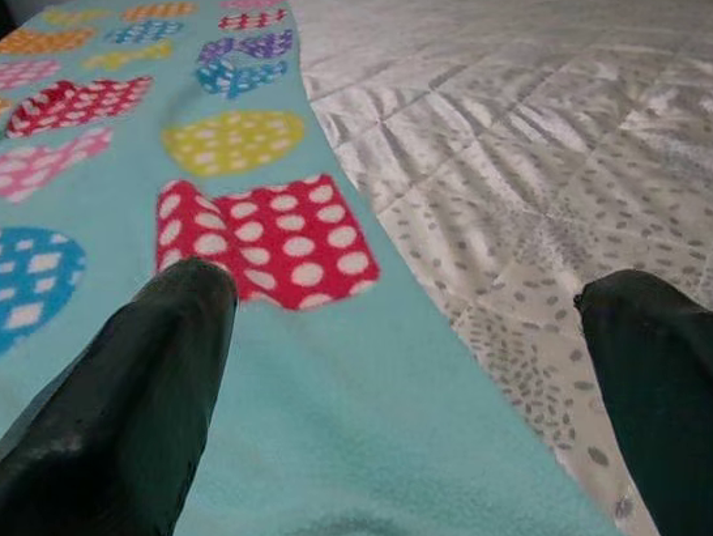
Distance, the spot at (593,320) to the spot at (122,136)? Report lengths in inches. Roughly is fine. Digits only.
20

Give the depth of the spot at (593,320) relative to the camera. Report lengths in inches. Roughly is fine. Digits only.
4

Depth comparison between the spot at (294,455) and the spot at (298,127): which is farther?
spot at (298,127)

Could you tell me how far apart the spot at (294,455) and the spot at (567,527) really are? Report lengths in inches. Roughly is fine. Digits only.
4

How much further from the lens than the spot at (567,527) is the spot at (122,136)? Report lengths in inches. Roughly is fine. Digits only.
12

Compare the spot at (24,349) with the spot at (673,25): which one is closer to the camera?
spot at (24,349)

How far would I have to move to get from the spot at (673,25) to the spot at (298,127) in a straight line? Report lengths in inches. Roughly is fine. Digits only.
21

